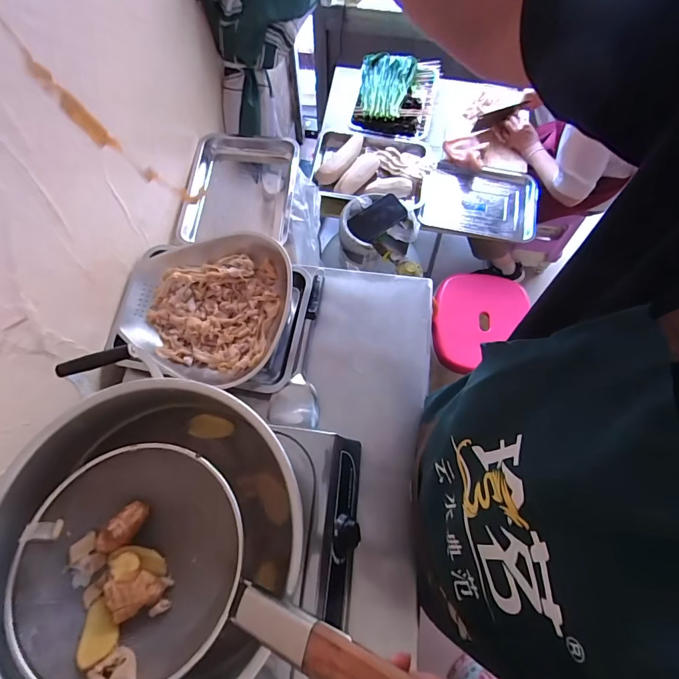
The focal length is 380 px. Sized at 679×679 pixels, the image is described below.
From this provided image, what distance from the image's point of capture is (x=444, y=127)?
1.275 m

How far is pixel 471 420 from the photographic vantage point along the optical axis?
356mm

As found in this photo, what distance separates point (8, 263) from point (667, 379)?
692 mm

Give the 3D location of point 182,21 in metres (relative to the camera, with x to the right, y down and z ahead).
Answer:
(-0.368, -0.743, 0.896)

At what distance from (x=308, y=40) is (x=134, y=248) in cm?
163.0

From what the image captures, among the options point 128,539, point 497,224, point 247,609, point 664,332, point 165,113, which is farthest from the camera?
point 497,224

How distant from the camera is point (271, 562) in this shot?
464 millimetres

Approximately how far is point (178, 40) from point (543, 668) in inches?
48.62

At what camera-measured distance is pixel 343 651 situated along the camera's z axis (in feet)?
0.933

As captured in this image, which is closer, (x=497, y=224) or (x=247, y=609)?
(x=247, y=609)

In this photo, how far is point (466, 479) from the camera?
0.345 m

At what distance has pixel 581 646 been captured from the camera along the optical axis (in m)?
0.229

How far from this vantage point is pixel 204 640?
0.353 meters

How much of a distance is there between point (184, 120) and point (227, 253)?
46.6 centimetres

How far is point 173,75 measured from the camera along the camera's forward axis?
2.972ft

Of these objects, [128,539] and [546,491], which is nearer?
[546,491]

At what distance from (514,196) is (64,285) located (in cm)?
120.9

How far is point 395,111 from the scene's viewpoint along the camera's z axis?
47.62 inches

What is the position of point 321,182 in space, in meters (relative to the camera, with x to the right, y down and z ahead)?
(-0.056, -0.483, 1.174)

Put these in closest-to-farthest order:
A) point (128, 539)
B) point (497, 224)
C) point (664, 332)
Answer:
point (664, 332) < point (128, 539) < point (497, 224)

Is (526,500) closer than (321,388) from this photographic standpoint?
Yes

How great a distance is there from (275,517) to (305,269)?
492mm

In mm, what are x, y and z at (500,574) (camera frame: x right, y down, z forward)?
(125, 182, 296)
